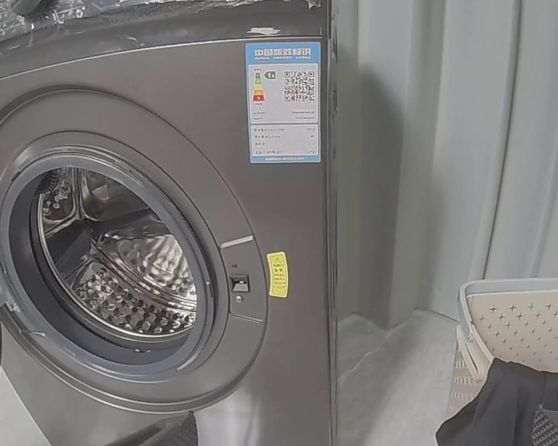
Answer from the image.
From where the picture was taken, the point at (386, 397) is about 76 centimeters away.
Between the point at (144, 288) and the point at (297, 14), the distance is 61 centimeters.
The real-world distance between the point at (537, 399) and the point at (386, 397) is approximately 49 centimeters.
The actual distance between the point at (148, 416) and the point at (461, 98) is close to 94 centimeters.
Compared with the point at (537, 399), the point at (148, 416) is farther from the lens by 20 centimeters.
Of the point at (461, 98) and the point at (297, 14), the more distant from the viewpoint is the point at (461, 98).
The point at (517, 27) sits 69 centimeters from the camera.
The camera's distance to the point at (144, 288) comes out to 73 centimeters.
